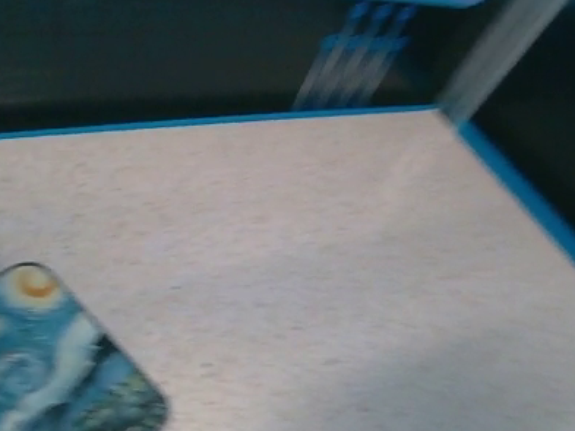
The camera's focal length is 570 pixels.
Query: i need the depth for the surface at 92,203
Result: 47.0 centimetres
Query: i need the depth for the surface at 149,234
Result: 47.3 centimetres
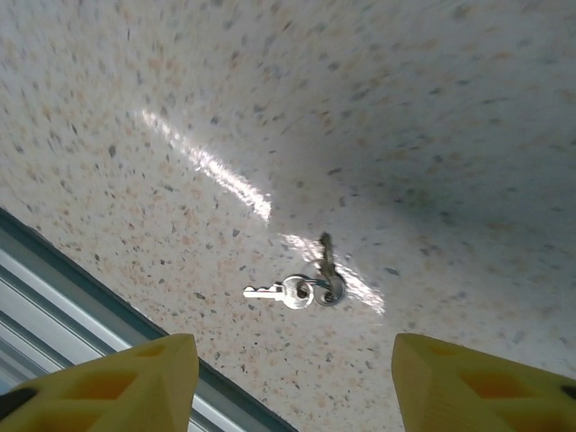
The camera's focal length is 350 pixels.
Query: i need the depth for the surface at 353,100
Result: 11.9 centimetres
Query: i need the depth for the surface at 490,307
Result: 13.2 centimetres
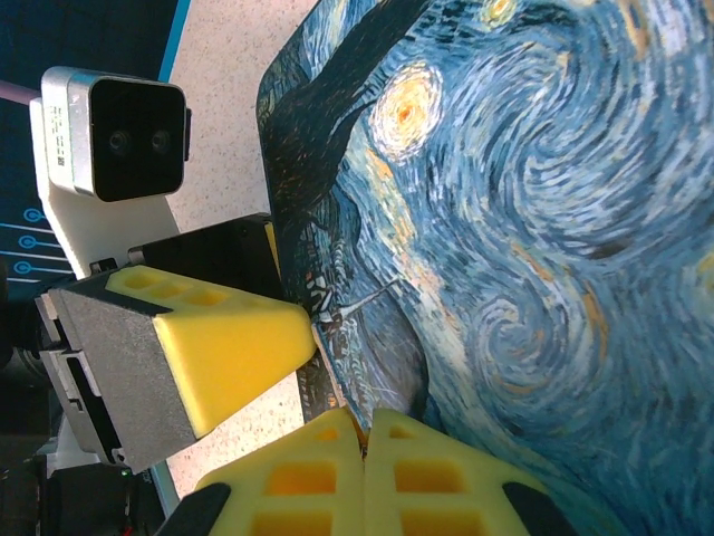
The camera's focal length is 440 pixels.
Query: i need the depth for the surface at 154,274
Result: 13.2 centimetres
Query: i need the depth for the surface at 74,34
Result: 47.6 centimetres
